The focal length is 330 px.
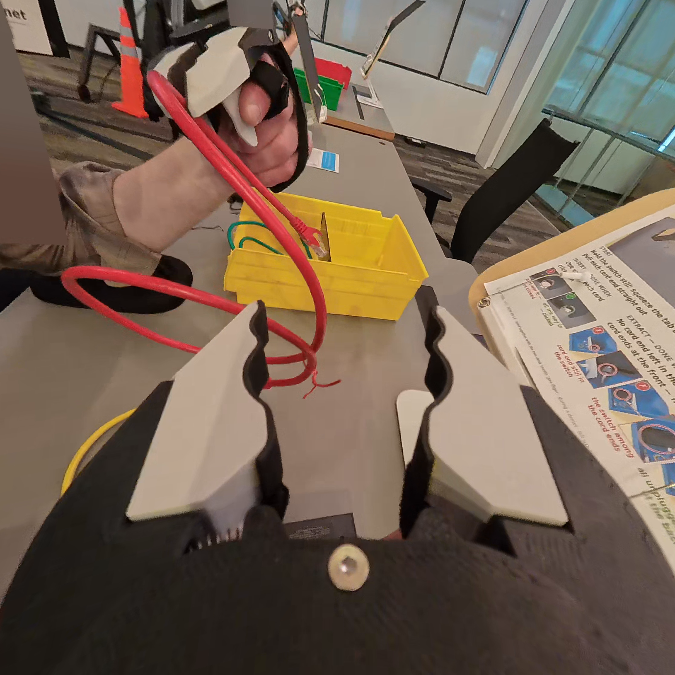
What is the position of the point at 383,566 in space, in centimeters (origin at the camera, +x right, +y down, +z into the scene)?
(0.7, 3.4, 5.0)

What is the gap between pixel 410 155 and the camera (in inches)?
169.04

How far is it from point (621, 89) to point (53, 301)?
6289 millimetres

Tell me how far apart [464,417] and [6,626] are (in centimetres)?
8.5

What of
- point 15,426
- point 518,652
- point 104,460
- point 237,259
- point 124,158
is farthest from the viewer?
point 124,158

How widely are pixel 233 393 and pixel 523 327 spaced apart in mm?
296

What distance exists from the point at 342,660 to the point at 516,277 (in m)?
0.38

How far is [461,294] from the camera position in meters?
0.69

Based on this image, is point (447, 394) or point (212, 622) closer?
point (212, 622)

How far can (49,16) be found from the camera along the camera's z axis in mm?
573

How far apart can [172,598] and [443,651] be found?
0.120 ft

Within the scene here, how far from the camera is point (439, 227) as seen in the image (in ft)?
9.25

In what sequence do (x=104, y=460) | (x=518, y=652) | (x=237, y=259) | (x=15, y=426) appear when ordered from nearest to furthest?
(x=518, y=652)
(x=104, y=460)
(x=15, y=426)
(x=237, y=259)

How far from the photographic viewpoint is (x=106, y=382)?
1.246ft

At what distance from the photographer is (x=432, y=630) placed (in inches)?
1.70

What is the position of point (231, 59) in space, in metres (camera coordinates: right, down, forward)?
(-0.061, -0.163, 0.198)

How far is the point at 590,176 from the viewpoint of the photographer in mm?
4407

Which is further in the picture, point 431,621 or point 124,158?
point 124,158

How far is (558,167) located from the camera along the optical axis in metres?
0.94

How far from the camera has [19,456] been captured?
0.31 m

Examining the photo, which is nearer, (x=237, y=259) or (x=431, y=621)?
(x=431, y=621)

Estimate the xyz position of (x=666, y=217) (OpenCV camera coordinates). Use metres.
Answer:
(0.301, -0.109, 0.295)

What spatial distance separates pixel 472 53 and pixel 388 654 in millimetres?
5744
